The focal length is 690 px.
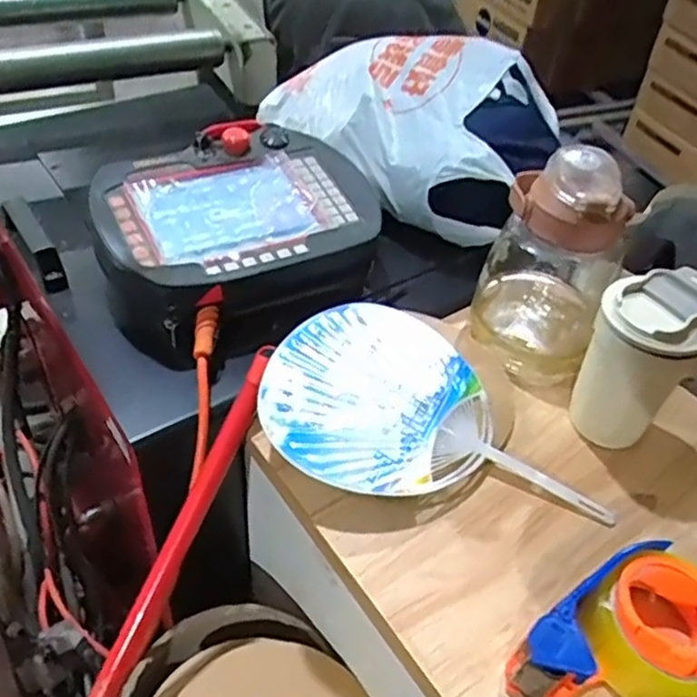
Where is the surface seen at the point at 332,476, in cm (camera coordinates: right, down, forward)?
(-1.2, 10.0, 54.4)

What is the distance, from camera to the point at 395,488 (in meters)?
0.549

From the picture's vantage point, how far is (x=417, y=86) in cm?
81.5

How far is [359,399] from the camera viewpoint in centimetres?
61.1

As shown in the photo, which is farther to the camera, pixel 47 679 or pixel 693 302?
pixel 47 679

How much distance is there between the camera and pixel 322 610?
685mm

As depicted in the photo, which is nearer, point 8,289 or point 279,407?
point 279,407

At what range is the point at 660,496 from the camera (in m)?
0.600

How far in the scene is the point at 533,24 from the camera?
1961mm

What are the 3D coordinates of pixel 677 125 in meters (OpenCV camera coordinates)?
(0.841, -0.569, 1.774)

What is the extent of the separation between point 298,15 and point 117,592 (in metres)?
0.847

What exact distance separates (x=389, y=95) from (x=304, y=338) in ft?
1.163

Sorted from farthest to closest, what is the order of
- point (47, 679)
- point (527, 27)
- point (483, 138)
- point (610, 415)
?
point (527, 27) → point (47, 679) → point (483, 138) → point (610, 415)

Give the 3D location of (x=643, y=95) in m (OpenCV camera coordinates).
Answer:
(0.808, -0.693, 1.903)

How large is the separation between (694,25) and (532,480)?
1.476 m

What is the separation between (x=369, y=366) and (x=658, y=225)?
488mm

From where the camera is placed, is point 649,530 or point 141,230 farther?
point 141,230

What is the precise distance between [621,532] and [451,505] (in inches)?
5.58

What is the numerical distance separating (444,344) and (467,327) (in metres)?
0.035

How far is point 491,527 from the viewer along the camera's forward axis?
56.6 cm

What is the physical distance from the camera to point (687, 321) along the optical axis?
534 millimetres

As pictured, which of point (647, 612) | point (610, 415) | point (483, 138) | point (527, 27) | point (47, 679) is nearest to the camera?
point (647, 612)

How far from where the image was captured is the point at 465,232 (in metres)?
0.758
